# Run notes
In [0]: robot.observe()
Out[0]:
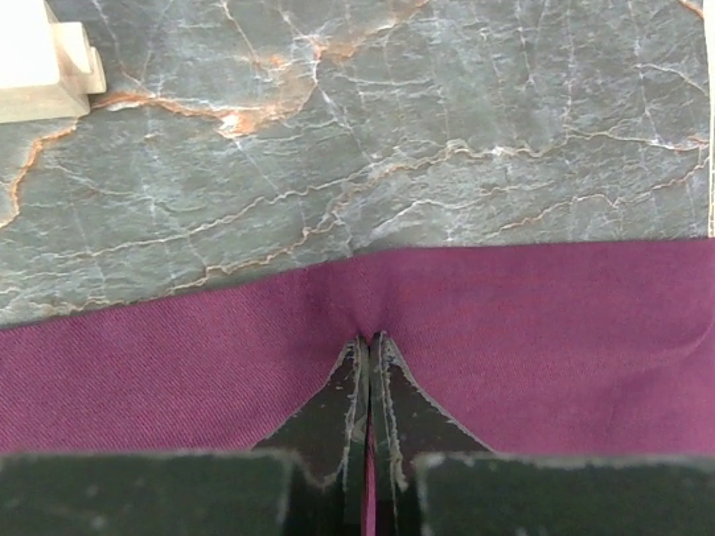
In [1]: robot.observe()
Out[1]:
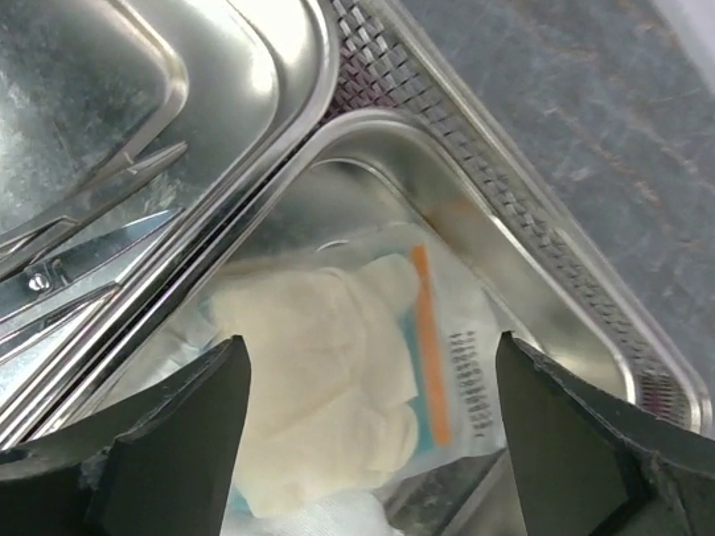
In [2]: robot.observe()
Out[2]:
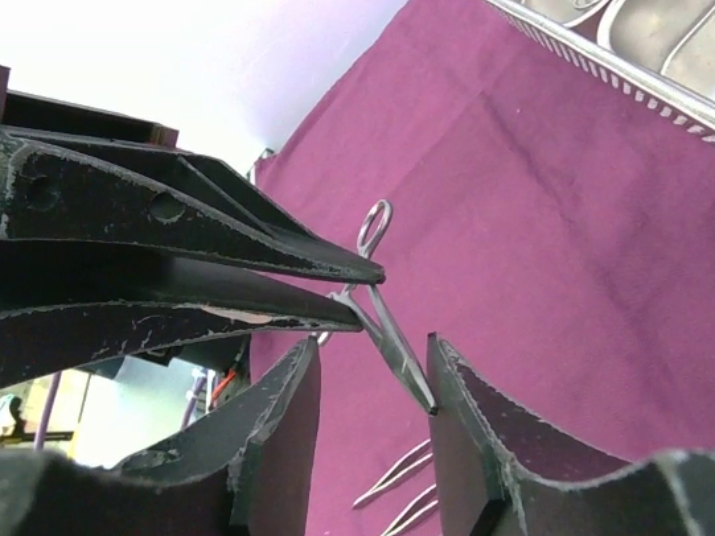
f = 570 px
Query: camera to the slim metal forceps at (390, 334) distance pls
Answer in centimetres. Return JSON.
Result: {"value_cm": 17.4}
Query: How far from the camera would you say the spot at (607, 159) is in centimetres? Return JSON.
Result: {"value_cm": 30.1}
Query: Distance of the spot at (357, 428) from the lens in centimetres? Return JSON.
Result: {"value_cm": 37.8}
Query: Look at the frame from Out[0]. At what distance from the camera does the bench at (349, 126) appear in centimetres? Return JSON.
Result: {"value_cm": 15.0}
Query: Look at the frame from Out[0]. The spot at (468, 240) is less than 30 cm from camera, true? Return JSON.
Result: {"value": true}
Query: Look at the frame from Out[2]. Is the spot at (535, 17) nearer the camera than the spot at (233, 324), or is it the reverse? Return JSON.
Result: {"value": "spot at (233, 324)"}
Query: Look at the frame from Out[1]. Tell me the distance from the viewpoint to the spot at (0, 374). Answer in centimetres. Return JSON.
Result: {"value_cm": 17.7}
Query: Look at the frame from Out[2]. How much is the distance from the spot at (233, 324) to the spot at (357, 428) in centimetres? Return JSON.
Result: {"value_cm": 22.3}
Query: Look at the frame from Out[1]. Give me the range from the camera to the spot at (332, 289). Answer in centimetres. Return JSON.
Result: {"value_cm": 19.2}
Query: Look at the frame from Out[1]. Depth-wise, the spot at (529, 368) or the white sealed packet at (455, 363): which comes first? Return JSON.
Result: {"value": "spot at (529, 368)"}
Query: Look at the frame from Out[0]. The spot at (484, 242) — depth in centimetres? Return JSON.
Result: {"value_cm": 16.2}
